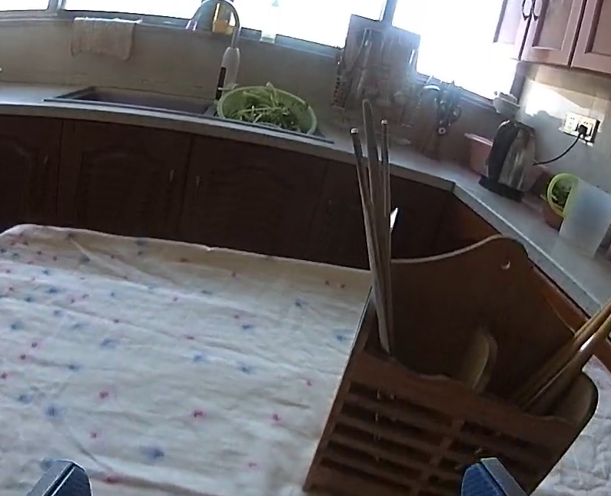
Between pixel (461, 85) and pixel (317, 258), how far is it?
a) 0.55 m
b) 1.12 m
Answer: b) 1.12 m
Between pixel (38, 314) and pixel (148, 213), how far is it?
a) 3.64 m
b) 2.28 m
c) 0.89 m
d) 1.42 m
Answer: c) 0.89 m
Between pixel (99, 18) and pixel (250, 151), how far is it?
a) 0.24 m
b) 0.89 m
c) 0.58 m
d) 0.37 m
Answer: b) 0.89 m
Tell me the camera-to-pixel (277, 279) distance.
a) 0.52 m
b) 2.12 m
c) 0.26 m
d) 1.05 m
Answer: a) 0.52 m
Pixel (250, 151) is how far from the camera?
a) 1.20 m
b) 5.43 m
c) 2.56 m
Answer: a) 1.20 m
